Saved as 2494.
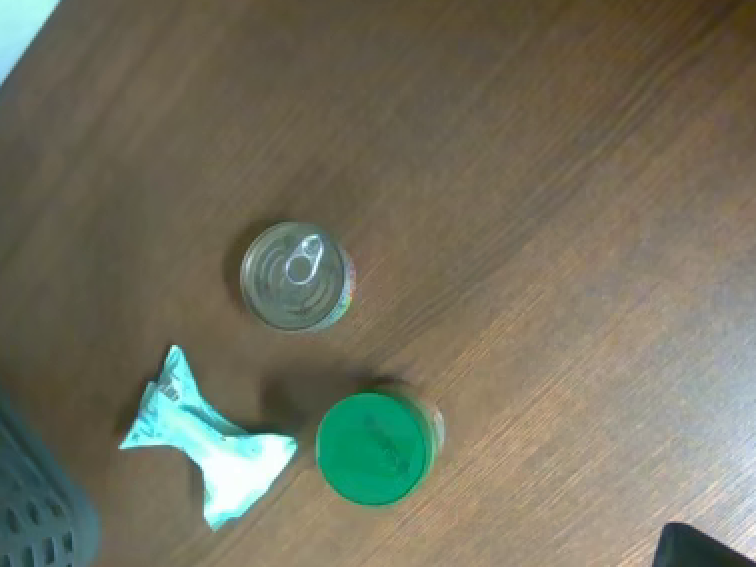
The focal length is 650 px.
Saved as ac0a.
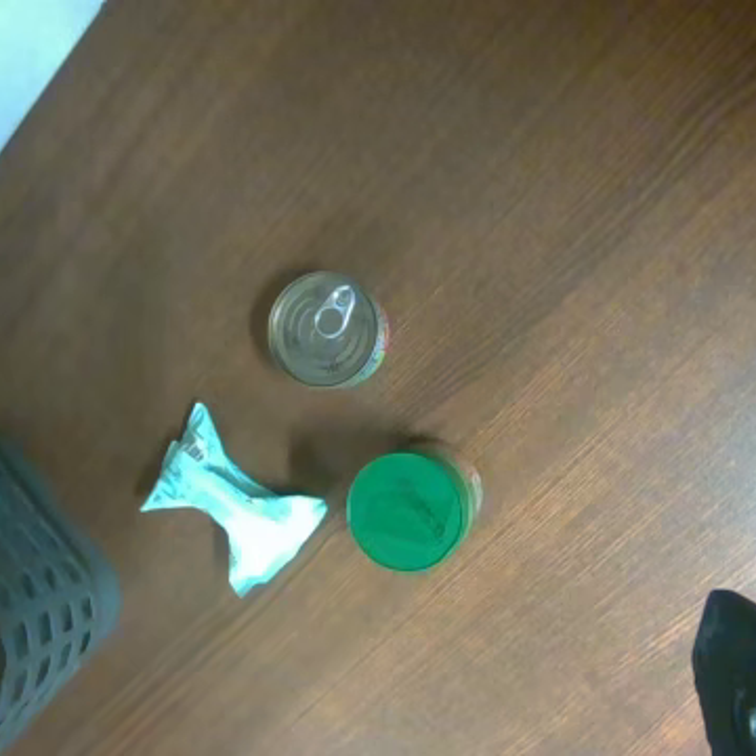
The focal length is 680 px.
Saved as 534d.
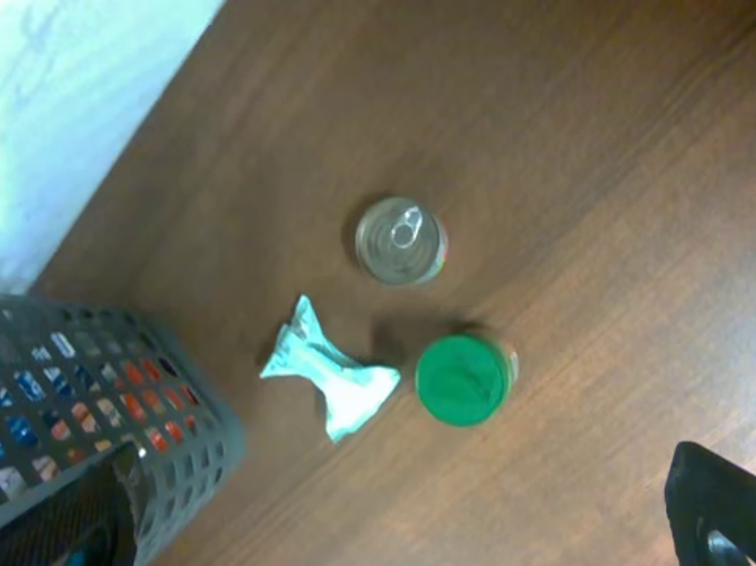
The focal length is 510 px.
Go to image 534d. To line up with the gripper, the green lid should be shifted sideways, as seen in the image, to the left.
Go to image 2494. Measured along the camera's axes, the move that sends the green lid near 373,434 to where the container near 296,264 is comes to 4.6 centimeters left, 10.3 centimeters up and 7.0 centimeters forward.
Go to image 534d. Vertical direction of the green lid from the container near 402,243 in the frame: down
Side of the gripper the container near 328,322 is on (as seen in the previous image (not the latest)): left
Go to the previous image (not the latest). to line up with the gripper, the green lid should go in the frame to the left.
